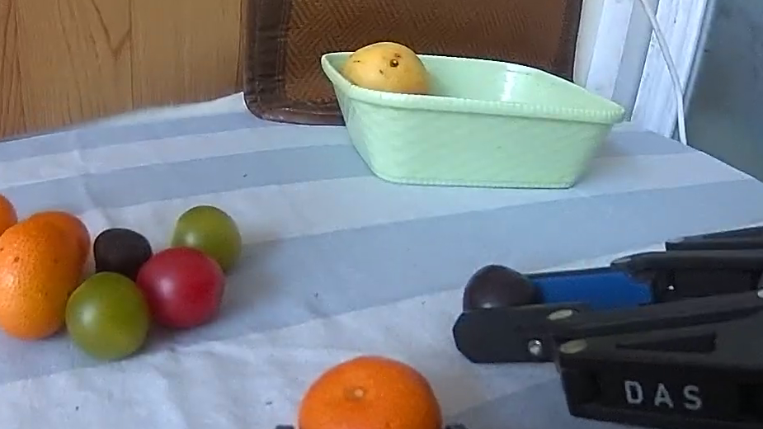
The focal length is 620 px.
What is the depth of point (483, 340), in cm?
20.3
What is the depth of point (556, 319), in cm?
17.7
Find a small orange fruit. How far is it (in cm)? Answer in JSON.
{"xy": [33, 280], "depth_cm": 17.8}
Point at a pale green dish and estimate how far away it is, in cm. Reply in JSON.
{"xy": [492, 124], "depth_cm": 32.2}
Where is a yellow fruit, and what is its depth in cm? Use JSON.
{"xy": [391, 68], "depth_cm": 39.6}
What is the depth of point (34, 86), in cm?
39.5
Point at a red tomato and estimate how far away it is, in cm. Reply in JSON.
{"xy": [180, 280], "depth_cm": 20.2}
